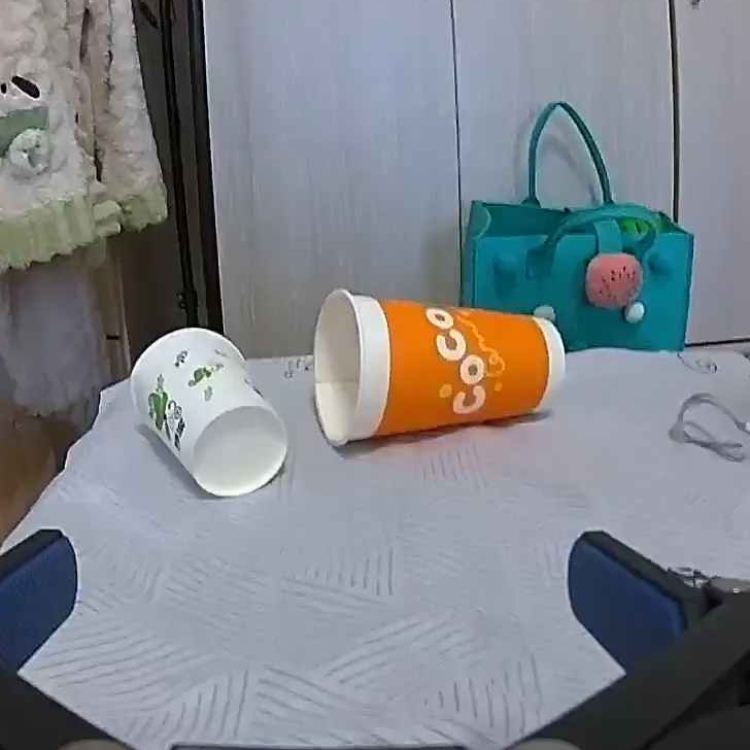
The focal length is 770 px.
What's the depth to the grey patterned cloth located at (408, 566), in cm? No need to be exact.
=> Looks like 32 centimeters.
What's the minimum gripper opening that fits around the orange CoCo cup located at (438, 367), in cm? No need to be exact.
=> Something like 7 centimeters.
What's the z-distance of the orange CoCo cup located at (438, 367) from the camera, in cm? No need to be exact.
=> It's about 41 centimeters away.
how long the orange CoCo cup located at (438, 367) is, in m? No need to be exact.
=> I'd put the orange CoCo cup located at (438, 367) at 0.16 meters.
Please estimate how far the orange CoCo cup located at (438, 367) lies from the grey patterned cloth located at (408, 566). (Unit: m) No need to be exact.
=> About 0.13 meters, straight-line.
